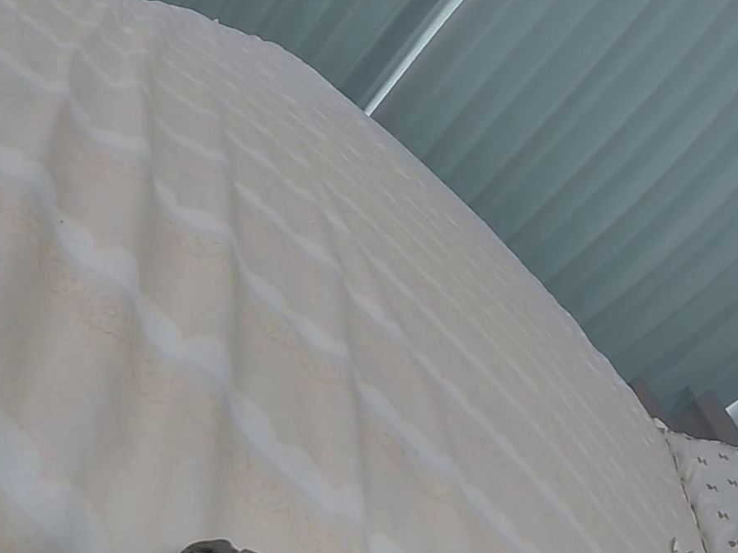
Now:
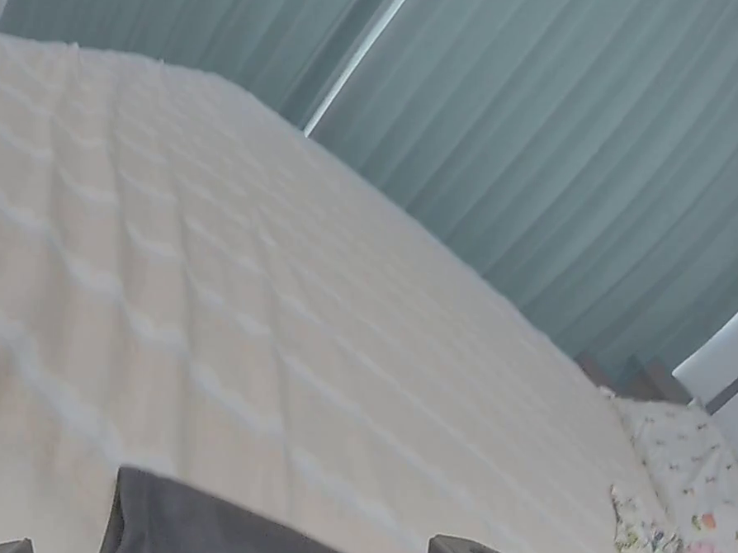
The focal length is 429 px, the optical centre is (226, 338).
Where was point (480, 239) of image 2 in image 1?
[543, 246]
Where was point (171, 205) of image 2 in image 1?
[218, 167]
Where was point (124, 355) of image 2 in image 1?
[127, 385]
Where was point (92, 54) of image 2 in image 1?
[137, 2]
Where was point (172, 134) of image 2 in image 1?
[225, 90]
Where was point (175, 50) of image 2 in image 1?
[230, 19]
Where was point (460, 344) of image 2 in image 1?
[538, 368]
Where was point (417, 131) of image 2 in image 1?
[485, 123]
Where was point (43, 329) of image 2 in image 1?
out of view
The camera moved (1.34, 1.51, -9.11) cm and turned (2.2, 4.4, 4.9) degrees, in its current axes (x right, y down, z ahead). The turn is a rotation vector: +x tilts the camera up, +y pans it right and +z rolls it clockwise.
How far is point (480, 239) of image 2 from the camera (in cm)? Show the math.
Match in image 1: (543, 246)
Lens distortion: too large to triangulate
Depth ~ 141.3 cm
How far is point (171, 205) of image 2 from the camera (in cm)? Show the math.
Match in image 1: (218, 167)
Lens distortion: too large to triangulate
Depth ~ 37.3 cm
